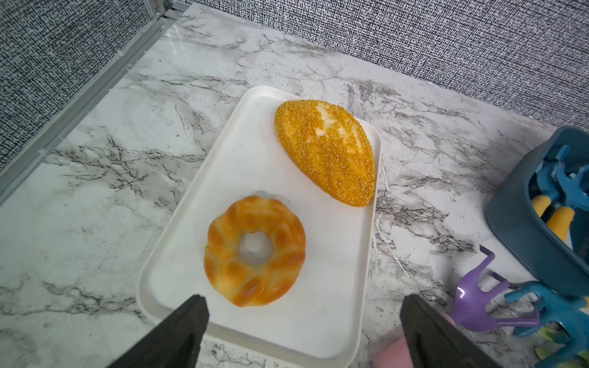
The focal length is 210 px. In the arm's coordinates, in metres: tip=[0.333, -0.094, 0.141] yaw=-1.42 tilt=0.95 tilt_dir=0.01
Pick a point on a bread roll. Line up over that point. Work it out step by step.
Bread roll: pixel (322, 136)
Going straight down, the gripper lands at: (278, 300)
Gap right in the picture ≈ 0.039 m
Gap up in the picture ≈ 0.160 m
Picture right, in the arm's axes = (cos(yaw), sin(yaw)) = (cos(-1.42), sin(-1.42)) = (0.150, -0.989)
Picture up, in the arm's axes = (-sin(yaw), cos(yaw)) = (0.989, 0.150)
Move = gap right × picture right + gap up × picture up = 0.039 × (0.150, -0.989) + 0.160 × (0.989, 0.150) = (0.164, -0.015) m
Target = tip + move = (0.333, -0.094) + (0.164, -0.015) = (0.497, -0.109) m
Distance to move = √(0.164² + (-0.015)²) = 0.165 m
Lined up before the move (within 0.02 m)? 0.165 ≥ 0.02, so no
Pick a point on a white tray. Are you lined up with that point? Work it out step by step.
White tray: pixel (303, 330)
Going straight down, the gripper lands at: (278, 300)
Gap right in the picture ≈ 0.028 m
Gap up in the picture ≈ -0.026 m
Picture right, in the arm's axes = (cos(yaw), sin(yaw)) = (cos(-1.42), sin(-1.42)) = (0.150, -0.989)
Picture up, in the arm's axes = (-sin(yaw), cos(yaw)) = (0.989, 0.150)
Move = gap right × picture right + gap up × picture up = 0.028 × (0.150, -0.989) + (-0.026) × (0.989, 0.150) = (-0.022, -0.032) m
Target = tip + move = (0.333, -0.094) + (-0.022, -0.032) = (0.311, -0.126) m
Distance to move = √((-0.022)² + (-0.032)²) = 0.039 m
Lined up (within 0.02 m)? 0.039 ≥ 0.02, so no
